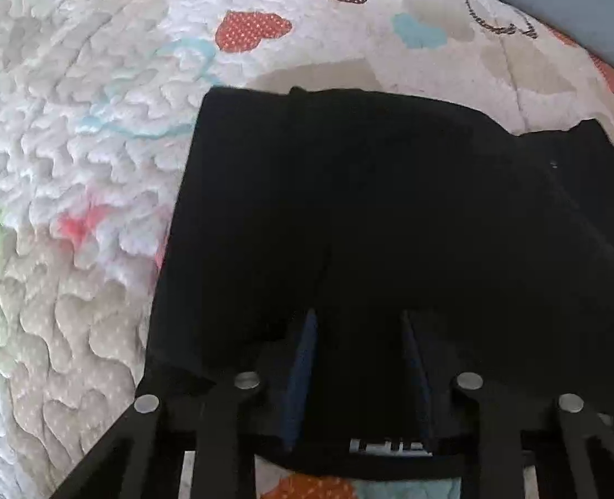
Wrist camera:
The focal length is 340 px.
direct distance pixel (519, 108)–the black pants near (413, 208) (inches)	6.8
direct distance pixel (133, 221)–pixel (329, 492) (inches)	5.6
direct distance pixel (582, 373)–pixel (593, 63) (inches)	17.3
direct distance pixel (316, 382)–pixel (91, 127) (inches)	7.2
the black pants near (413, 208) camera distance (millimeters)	132
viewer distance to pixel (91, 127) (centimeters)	16.2
